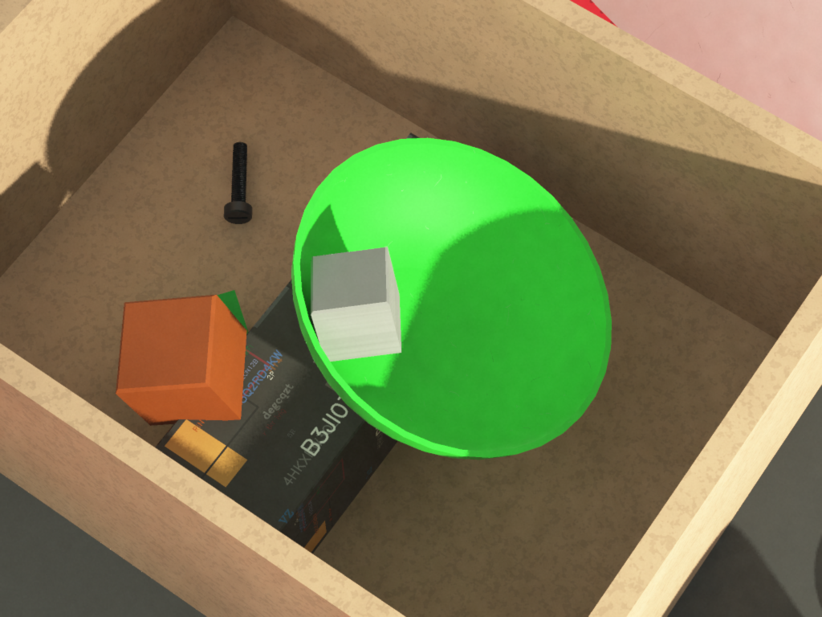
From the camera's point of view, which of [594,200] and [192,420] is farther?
[594,200]

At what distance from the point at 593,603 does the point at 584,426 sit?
3.68 inches

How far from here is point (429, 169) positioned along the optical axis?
945mm

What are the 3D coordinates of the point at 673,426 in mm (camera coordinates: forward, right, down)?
(1011, 133, 60)

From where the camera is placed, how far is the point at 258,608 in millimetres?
887

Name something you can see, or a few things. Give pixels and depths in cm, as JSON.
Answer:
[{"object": "bolt", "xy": [238, 202], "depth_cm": 105.3}]

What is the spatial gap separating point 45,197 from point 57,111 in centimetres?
5.9

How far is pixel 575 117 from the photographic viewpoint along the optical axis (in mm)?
981

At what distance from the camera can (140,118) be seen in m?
1.094

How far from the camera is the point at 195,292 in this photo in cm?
104.7

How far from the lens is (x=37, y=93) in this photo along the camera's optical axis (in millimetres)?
980

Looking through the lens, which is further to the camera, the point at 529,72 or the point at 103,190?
the point at 103,190

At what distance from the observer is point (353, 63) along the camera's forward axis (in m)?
1.080

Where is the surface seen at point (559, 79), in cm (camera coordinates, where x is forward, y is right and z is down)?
(96.1, 7.2, -11.1)

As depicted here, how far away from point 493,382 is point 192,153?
0.245 metres

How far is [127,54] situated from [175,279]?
0.121 m

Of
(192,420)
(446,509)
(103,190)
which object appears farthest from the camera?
(103,190)

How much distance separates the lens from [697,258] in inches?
40.00
